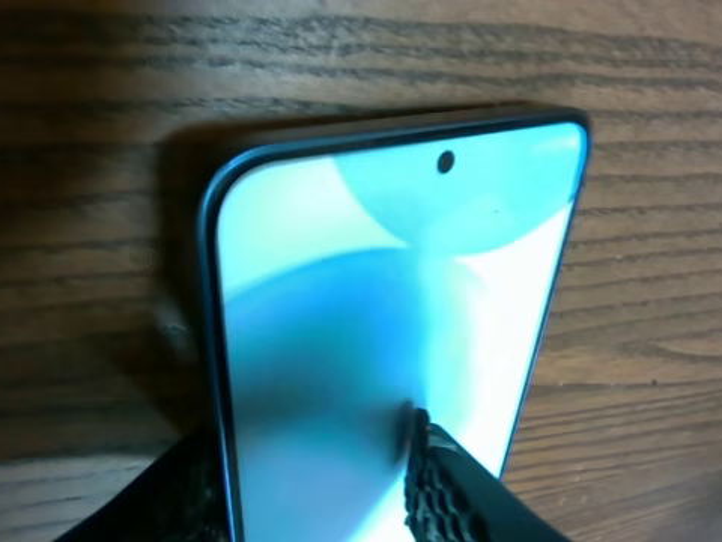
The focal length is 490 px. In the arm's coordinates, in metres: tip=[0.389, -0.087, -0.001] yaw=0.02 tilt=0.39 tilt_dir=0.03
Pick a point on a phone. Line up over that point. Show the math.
Phone: pixel (384, 225)
Spot straight below the gripper: (318, 445)
Offset right in the picture ≈ 0.011 m
Offset up in the picture ≈ 0.045 m
Picture right, in the arm's axes = (cos(yaw), sin(yaw)) = (cos(0.02), sin(0.02)) = (1.000, 0.020)
Picture up, in the arm's axes = (-sin(yaw), cos(yaw)) = (-0.020, 1.000)
Move = offset right * picture right + offset up * picture up = 0.011 * (1.000, 0.020) + 0.045 * (-0.020, 1.000) = (0.010, 0.045) m
Goal = tip + move = (0.389, -0.087) + (0.010, 0.045) = (0.399, -0.042) m
Length of the move = sqrt(0.010^2 + 0.045^2) = 0.046 m
Already lined up (within 0.02 m)? 0.046 >= 0.02, so no
